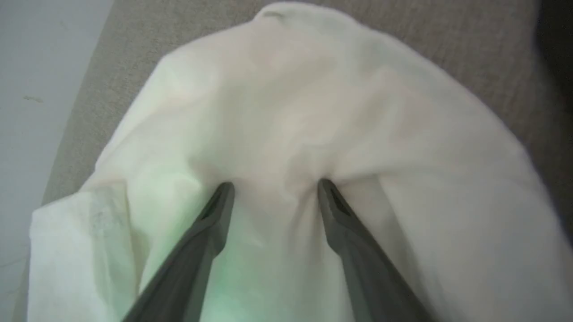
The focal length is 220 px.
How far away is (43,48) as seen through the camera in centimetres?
26.3

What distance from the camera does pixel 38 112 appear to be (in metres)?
0.288

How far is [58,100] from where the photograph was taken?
0.984 feet

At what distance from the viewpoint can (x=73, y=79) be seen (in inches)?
11.93

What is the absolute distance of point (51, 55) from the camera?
27.3cm

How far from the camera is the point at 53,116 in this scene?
0.998 ft
